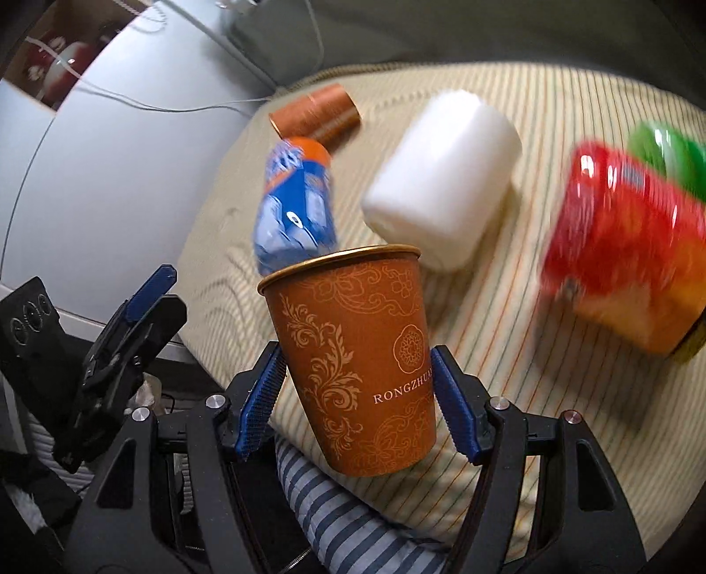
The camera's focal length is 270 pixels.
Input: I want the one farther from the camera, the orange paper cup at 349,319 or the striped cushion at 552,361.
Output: striped cushion
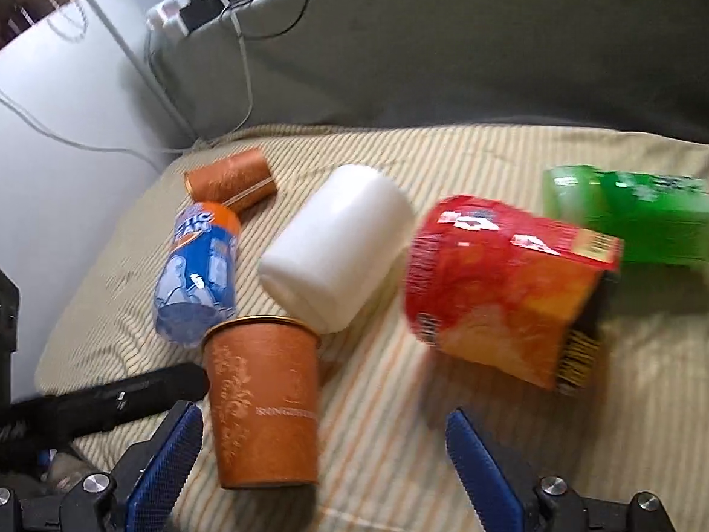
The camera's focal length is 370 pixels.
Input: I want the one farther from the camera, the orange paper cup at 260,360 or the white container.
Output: white container
